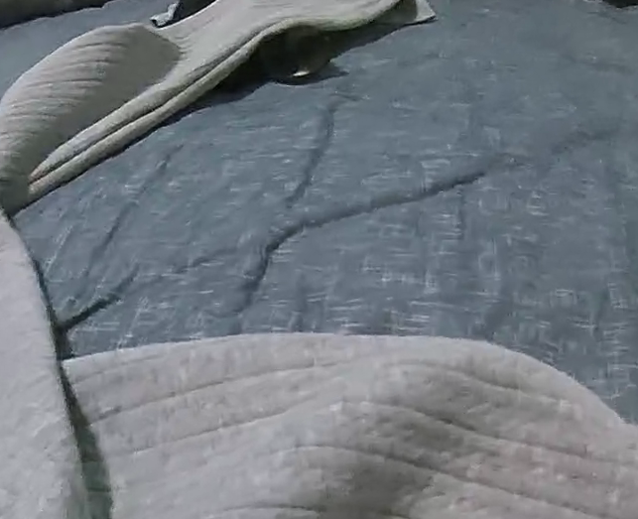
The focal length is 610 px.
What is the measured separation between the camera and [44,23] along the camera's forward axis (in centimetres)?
99.1

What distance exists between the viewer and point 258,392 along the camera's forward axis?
0.23 meters

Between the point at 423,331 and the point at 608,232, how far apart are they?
154 millimetres

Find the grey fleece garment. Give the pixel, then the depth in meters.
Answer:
[491, 481], 0.192 meters

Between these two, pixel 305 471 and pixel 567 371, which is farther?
pixel 567 371

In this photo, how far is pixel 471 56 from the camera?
60.8 cm

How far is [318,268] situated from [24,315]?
156mm

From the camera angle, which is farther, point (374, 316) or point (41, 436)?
point (374, 316)

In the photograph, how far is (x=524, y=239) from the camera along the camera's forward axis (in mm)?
346

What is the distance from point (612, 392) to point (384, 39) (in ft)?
1.69

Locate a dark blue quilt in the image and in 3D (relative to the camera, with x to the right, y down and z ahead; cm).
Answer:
(590, 184), at (18.9, -6.3, 39.3)

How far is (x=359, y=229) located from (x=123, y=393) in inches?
6.88

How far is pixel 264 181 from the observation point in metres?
0.41

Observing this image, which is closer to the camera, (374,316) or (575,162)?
(374,316)

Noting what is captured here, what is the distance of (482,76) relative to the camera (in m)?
0.55

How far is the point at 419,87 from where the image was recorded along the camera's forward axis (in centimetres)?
53.4

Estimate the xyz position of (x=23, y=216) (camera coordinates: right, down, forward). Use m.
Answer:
(-0.216, -0.041, 0.422)

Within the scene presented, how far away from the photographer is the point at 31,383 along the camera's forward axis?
0.23 m

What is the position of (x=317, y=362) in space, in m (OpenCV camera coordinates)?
(-0.001, 0.040, 0.235)
